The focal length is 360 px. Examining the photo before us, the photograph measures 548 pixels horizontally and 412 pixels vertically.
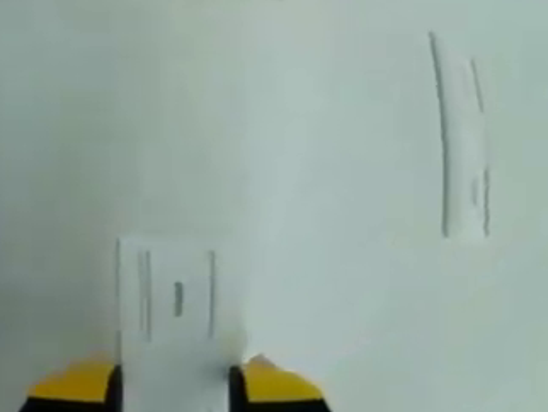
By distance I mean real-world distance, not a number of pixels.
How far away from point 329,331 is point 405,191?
6.6cm

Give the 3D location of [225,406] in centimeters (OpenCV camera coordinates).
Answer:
(-1.4, 7.6, 12.1)

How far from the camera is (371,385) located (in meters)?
0.141

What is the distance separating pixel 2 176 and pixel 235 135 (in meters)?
0.088

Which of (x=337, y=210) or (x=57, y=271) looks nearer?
(x=57, y=271)

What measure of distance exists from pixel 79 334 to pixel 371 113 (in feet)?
0.473

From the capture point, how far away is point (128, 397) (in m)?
0.110

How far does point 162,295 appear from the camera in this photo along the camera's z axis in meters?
0.117

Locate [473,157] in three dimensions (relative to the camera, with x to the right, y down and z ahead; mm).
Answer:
(107, -23, 166)

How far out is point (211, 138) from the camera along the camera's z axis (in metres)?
0.126

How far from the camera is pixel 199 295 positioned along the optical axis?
121 mm

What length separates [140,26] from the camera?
0.121 meters

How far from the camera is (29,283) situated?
4.01 inches

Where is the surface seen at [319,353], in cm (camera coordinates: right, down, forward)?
(2.0, 5.7, 13.3)

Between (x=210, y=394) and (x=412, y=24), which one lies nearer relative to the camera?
(x=210, y=394)

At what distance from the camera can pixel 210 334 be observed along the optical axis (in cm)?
12.1

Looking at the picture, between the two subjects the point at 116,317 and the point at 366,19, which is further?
the point at 366,19

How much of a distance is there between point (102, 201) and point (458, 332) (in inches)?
6.85

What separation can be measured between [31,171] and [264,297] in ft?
0.314

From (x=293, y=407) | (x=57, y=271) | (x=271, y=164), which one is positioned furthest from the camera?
(x=271, y=164)

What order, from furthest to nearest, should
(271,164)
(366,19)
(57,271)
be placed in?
(366,19) → (271,164) → (57,271)

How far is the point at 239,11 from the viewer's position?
13.4 cm

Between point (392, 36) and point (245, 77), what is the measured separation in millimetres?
83
